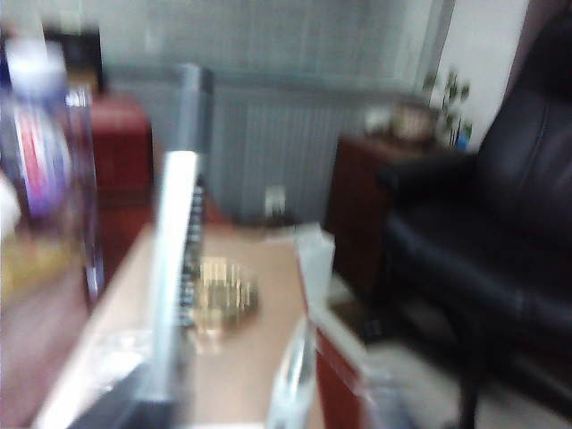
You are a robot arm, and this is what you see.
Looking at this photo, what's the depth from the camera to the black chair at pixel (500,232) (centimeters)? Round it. Roughly 115cm
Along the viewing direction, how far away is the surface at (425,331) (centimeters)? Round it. Roughly 146cm
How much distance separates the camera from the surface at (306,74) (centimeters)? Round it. Roughly 148cm
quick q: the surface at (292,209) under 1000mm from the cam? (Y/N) N
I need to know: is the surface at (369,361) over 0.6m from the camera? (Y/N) Y
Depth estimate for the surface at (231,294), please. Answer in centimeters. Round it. Roughly 19cm
